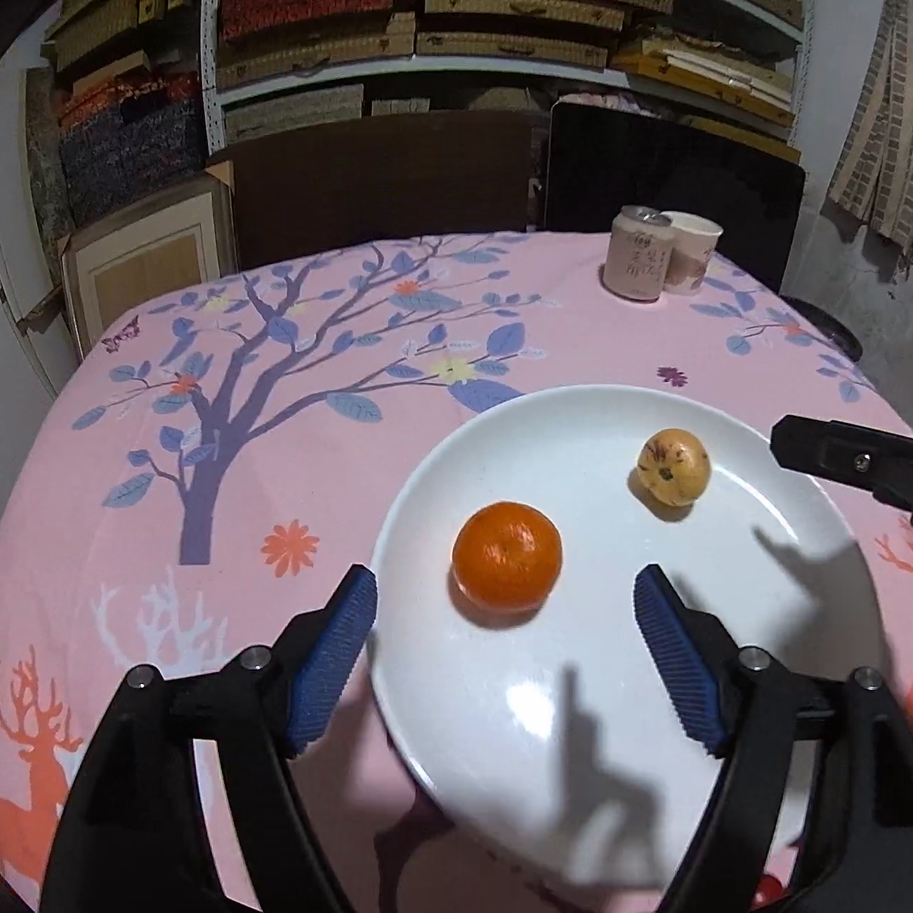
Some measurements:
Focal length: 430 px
To put a marker next to the orange near [508, 546] on the side farthest from the paper cup, should it go on the right or left of the orange near [508, 546] in the photo?
A. left
B. right
A
Which side of centre would the paper cup appear on in a copy of this photo wrongly mirrored left-to-right twice, left or right?
A. left
B. right
B
To shove the pale yellow fruit near [672, 467] toward the middle of the image, which side of it do you press on, left or right?
A. left
B. right
B
With pixel columns counted from the left edge, is the centre column minus the pale yellow fruit near [672, 467]'s column positive or negative?
A. positive
B. negative
B
If your eyes travel down the frame, which of the orange near [508, 546] or the paper cup is the final one they meet?
A. the orange
B. the paper cup
A
Which fits the blank to make this true, farther from or closer to: 'the pale yellow fruit near [672, 467] is ___ the camera than the paper cup'?
A. farther from
B. closer to
B
